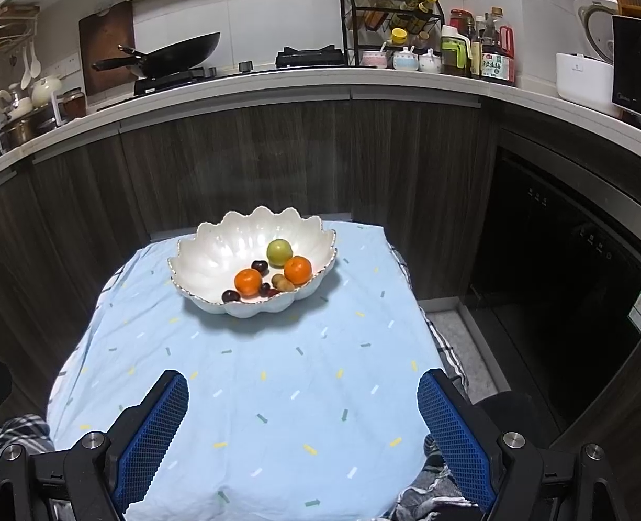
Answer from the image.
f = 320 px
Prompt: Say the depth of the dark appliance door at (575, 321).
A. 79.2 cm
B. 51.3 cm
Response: B. 51.3 cm

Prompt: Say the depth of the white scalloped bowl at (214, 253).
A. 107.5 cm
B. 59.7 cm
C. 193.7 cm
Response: B. 59.7 cm

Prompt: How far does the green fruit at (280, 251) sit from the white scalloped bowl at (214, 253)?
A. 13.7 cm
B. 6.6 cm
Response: A. 13.7 cm

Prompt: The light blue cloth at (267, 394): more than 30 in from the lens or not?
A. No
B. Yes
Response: A. No

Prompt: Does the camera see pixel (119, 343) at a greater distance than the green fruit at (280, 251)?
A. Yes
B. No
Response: B. No

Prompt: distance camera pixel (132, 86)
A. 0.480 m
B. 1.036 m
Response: B. 1.036 m

